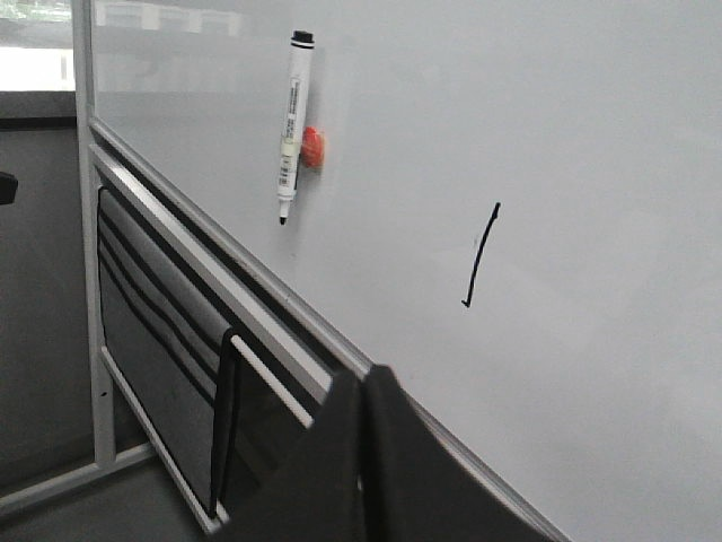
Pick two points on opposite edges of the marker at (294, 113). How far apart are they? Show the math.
Actual size: about 13.5 cm
Edge pixels: (284, 223), (303, 32)
Apparent size = sqrt((303 - 284)^2 + (223 - 32)^2) = 192 px
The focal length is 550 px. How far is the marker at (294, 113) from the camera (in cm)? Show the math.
Depth = focal length * actual size / apparent size = 550 * 13.5 / 192 = 38.7 cm
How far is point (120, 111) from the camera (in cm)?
69.7
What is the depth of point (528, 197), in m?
0.277
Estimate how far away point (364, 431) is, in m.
0.091
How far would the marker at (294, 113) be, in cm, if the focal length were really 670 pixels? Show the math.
Depth = focal length * actual size / apparent size = 670 * 13.5 / 192 = 47.1 cm
